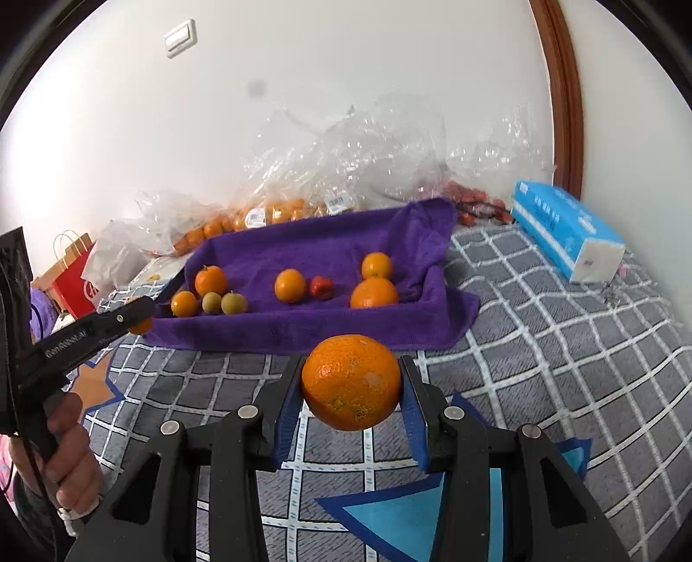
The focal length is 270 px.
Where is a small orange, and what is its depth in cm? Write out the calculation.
Pixel: (289, 285)
Edges: (290, 269), (290, 303)
Size in pixels = 303 − 269 = 34 px
Real size ≈ 3.4 cm
Depth = focal length × real size ÷ size in pixels = 270 × 3.4 ÷ 34 = 27.0 cm
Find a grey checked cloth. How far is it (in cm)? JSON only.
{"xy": [568, 362], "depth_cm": 14.6}
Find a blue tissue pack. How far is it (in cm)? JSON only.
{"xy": [570, 233], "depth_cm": 19.6}
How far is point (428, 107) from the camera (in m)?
0.264
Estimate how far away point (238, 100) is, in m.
0.402
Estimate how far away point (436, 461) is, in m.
0.060
